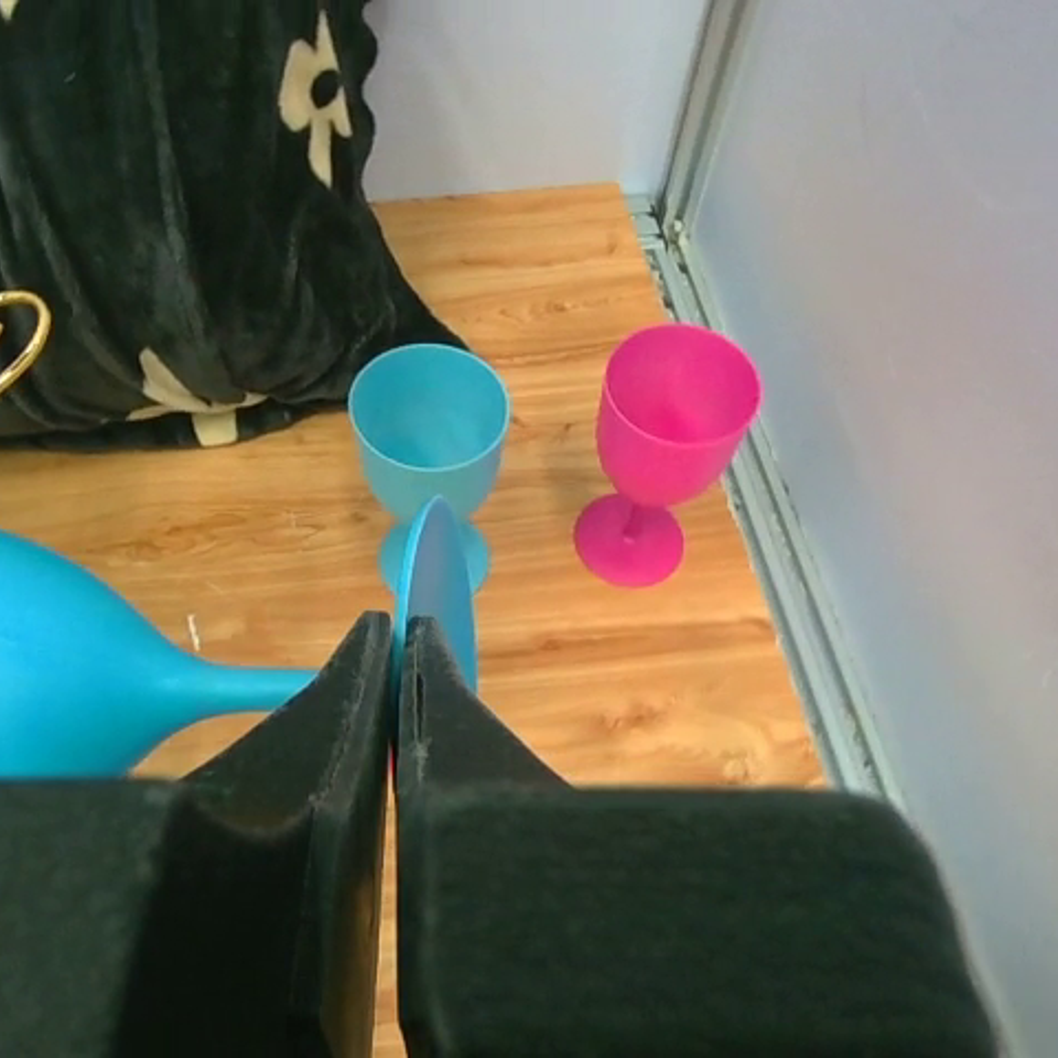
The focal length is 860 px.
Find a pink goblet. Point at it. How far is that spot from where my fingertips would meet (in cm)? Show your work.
Where the fingertips would meet: pixel (399, 637), depth ≈ 14.9 cm
Pink goblet: pixel (679, 397), depth ≈ 51.0 cm
Forward = object depth - fingertip depth = 51.0 - 14.9 = 36.1 cm
Right of the fingertips ≈ 15.1 cm
Down from the fingertips ≈ -9.4 cm
Distance = √(forward² + right² + down²) = √(36.1² + 15.1² + (-9.4)²) = 40.2 cm
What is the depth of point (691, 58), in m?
0.692
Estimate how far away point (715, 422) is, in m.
0.492
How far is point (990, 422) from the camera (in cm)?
43.7
